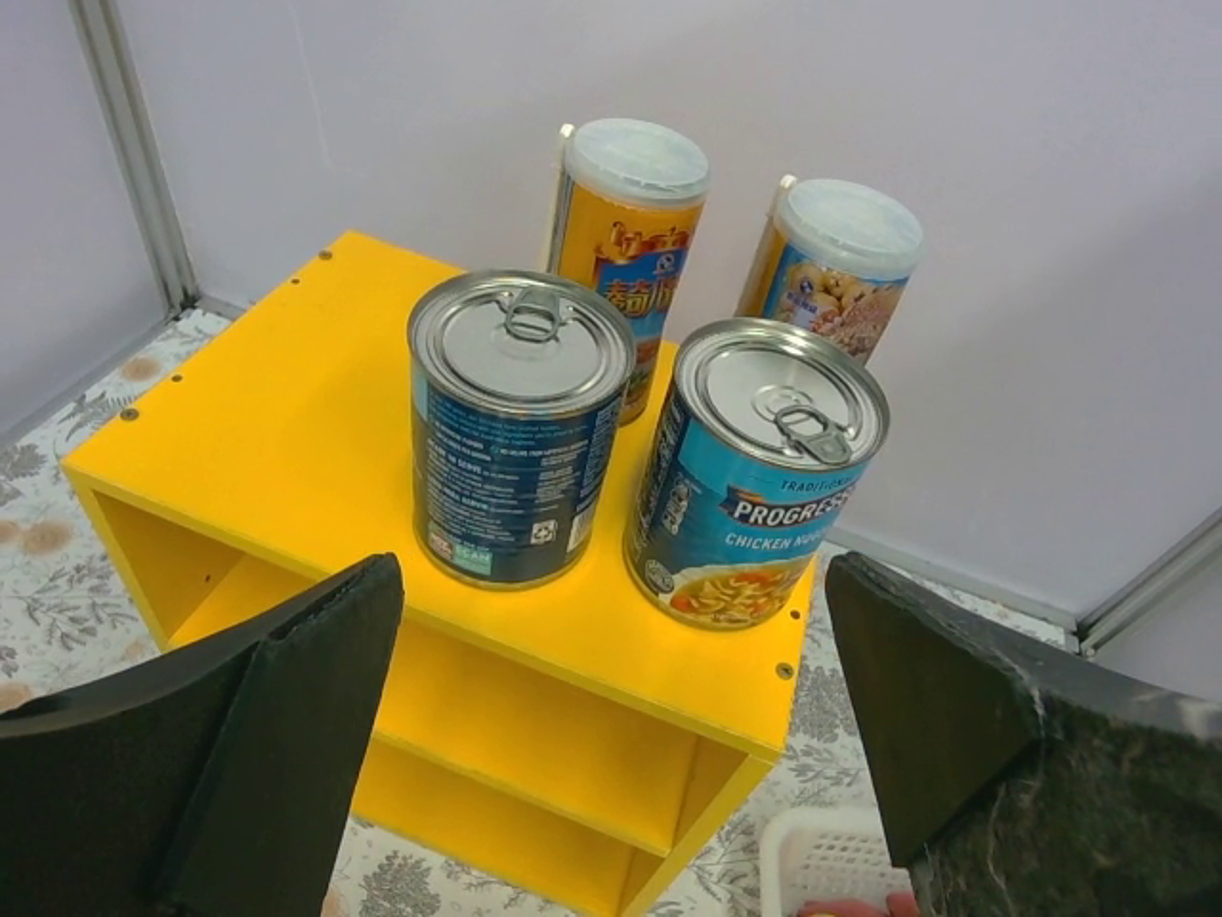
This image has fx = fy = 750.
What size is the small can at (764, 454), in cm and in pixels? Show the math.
Real span ≈ 13.4 cm
Endpoints: (715, 626), (800, 329)
Span in pixels = √((800 − 715)² + (626 − 329)²) = 309 px
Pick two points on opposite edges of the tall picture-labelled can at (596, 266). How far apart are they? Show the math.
Real span ≈ 6.5 cm
Endpoints: (546, 260), (679, 276)
Span in pixels = √((679 − 546)² + (276 − 260)²) = 134 px
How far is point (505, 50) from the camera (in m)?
0.64
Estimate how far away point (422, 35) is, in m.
0.65
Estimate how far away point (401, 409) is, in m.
0.40
